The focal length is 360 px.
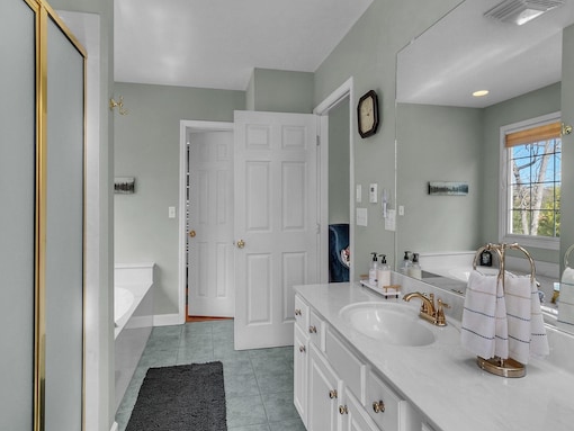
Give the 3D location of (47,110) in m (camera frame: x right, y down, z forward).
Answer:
(-0.85, -0.37, 1.30)

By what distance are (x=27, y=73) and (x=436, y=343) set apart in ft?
5.20

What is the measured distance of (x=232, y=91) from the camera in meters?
3.94

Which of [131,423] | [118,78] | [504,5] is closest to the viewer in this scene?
[504,5]

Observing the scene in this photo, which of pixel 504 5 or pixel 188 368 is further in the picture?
pixel 188 368

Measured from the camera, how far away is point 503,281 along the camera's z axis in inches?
39.3

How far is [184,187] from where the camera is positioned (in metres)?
3.78

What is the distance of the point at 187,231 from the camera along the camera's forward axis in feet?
13.3

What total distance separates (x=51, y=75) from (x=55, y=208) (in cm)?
48

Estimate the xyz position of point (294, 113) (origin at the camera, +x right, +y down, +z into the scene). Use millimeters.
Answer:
(67, -939, 3375)

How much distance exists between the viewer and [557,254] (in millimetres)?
1092

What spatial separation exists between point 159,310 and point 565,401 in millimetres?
3572

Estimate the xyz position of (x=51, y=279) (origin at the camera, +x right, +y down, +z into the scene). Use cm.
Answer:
(-88, 24, 132)

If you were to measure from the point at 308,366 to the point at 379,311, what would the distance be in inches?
17.6

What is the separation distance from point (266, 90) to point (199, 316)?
2.56 metres

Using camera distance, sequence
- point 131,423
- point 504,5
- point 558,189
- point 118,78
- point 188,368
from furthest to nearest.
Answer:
point 118,78
point 188,368
point 131,423
point 504,5
point 558,189

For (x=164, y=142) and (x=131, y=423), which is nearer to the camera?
(x=131, y=423)

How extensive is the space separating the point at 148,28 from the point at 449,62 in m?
2.06

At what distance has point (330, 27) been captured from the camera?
257 cm

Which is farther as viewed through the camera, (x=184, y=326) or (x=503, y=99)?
(x=184, y=326)

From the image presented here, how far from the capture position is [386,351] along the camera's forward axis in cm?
111

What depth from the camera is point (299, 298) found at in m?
1.91

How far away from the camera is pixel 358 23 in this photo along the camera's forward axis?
2439 millimetres
